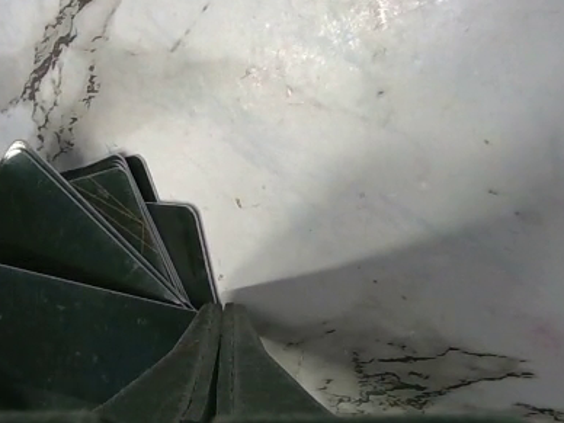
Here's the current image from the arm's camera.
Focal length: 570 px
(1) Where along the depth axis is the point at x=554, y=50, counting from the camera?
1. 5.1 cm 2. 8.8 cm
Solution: 2.
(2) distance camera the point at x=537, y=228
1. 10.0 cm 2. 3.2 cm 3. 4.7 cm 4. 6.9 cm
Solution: 1.
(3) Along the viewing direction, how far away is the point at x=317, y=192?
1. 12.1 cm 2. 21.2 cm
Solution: 1.
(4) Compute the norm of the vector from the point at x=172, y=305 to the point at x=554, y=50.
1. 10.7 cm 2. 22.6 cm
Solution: 1.
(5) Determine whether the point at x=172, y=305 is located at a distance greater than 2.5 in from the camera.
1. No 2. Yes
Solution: 2.
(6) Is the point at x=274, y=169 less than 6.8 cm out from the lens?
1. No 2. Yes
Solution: 1.
